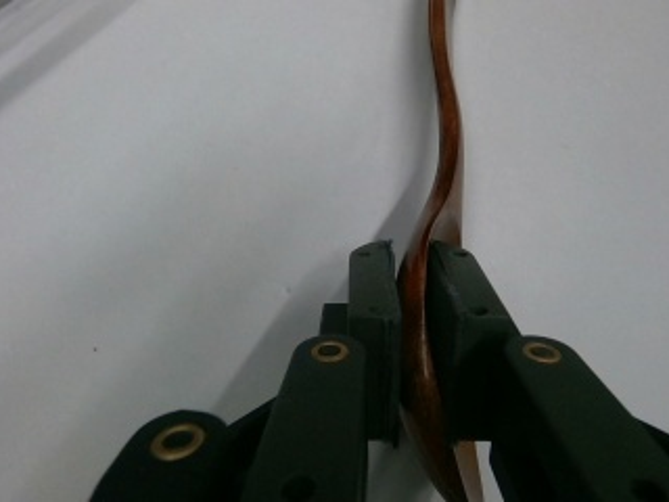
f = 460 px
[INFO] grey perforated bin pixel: not visible
[INFO] depth reading for the spoon: 133 mm
